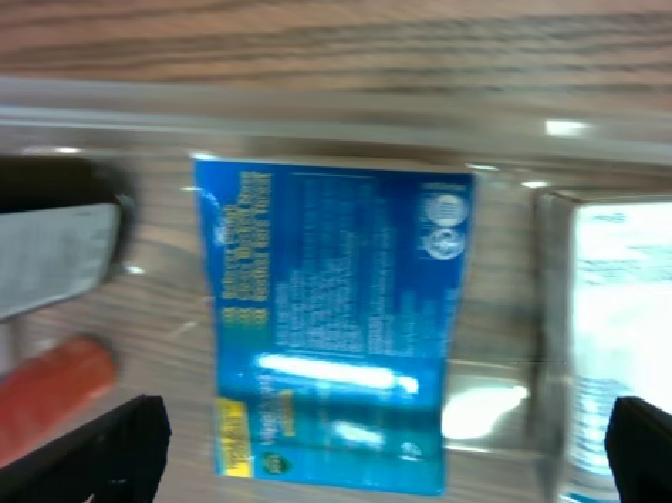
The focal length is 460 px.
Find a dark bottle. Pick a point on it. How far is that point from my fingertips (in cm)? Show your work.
Where the fingertips would meet: pixel (379, 422), depth ≈ 9.5 cm
Dark bottle: pixel (30, 212), depth ≈ 13.2 cm
Ahead = object depth − fingertip depth = 13.2 − 9.5 = 3.7 cm
Right of the fingertips ≈ -10.1 cm
Down from the fingertips ≈ -4.7 cm
Straight-line distance = √(ahead² + right² + down²) = √(3.7² + (-10.1)² + (-4.7)²) = 11.7 cm
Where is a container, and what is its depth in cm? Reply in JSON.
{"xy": [534, 149], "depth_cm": 16.2}
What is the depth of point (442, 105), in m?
0.163
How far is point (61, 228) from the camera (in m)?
0.144
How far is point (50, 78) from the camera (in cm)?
17.5
